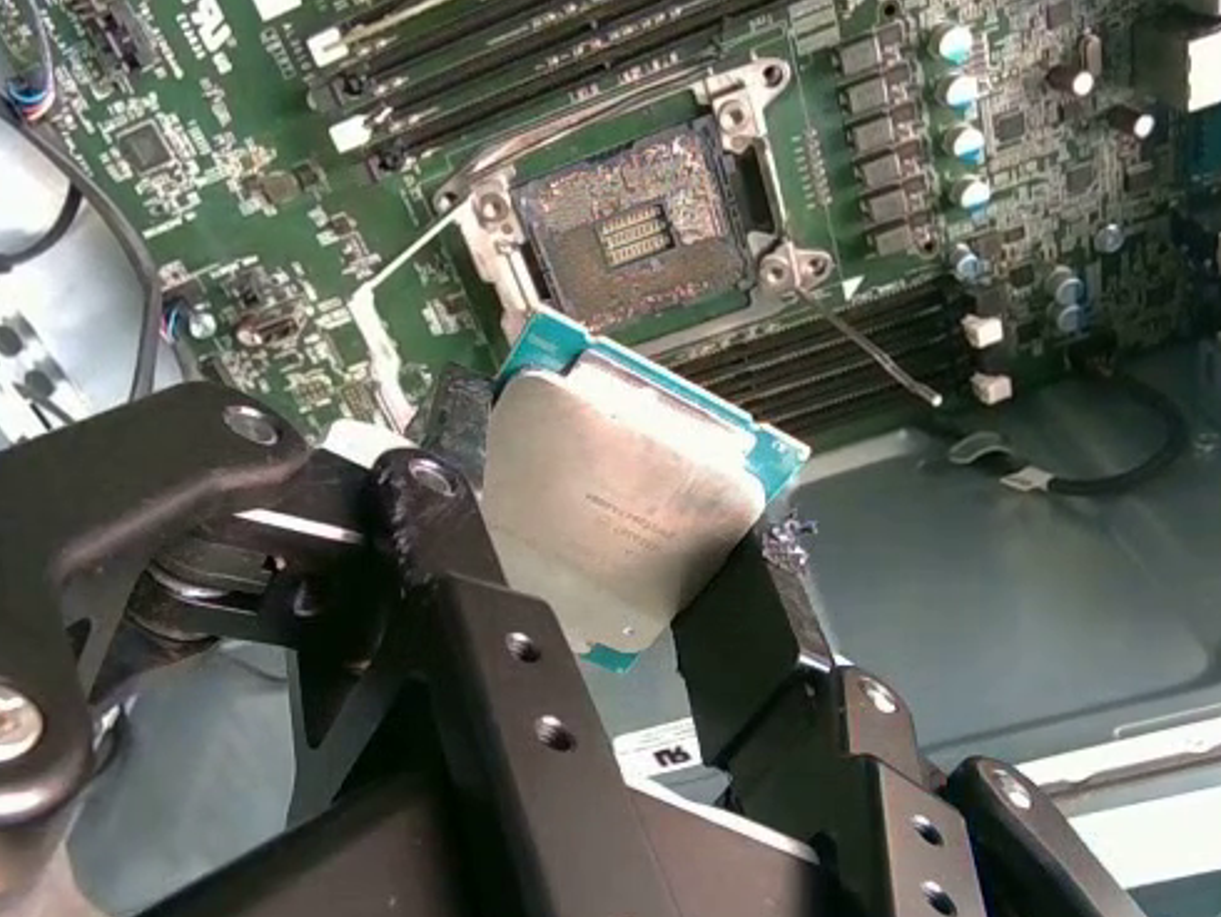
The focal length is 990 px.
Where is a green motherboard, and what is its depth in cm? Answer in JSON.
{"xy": [686, 153], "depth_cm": 27.1}
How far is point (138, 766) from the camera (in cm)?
33.7
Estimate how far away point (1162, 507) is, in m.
0.258
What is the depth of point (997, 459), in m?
0.299
